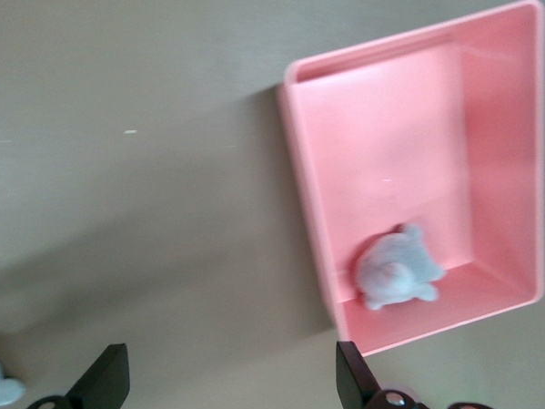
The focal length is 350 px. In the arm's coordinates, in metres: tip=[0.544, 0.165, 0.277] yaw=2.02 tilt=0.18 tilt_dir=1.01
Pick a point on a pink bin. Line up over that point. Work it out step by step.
Pink bin: at (414, 127)
Where the gripper would land: (221, 209)
Offset right in the image ~ 0.238 m
Offset up in the image ~ 0.093 m
Image right, in the arm's axes = (cos(yaw), sin(yaw)) = (cos(2.02), sin(2.02)) = (-0.434, 0.901)
Image up, in the arm's axes = (-sin(yaw), cos(yaw)) = (-0.901, -0.434)
Move = offset right * image right + offset up * image up = 0.238 * (-0.434, 0.901) + 0.093 * (-0.901, -0.434) = (-0.187, 0.174) m
New position = tip + move = (0.544, 0.165) + (-0.187, 0.174) = (0.357, 0.339) m
Length of the move = sqrt((-0.187)**2 + 0.174**2) = 0.255 m
Lined up before the move (within 0.02 m)? 0.255 >= 0.02, so no
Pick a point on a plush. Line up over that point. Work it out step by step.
Plush: at (396, 270)
Where the gripper would land: (221, 209)
Offset right in the image ~ 0.194 m
Offset up in the image ~ -0.065 m
Image right, in the arm's axes = (cos(yaw), sin(yaw)) = (cos(2.02), sin(2.02)) = (-0.434, 0.901)
Image up, in the arm's axes = (-sin(yaw), cos(yaw)) = (-0.901, -0.434)
Move = offset right * image right + offset up * image up = 0.194 * (-0.434, 0.901) + (-0.065) * (-0.901, -0.434) = (-0.026, 0.203) m
New position = tip + move = (0.544, 0.165) + (-0.026, 0.203) = (0.518, 0.368) m
Length of the move = sqrt((-0.026)**2 + 0.203**2) = 0.205 m
Lined up before the move (within 0.02 m)? 0.205 >= 0.02, so no
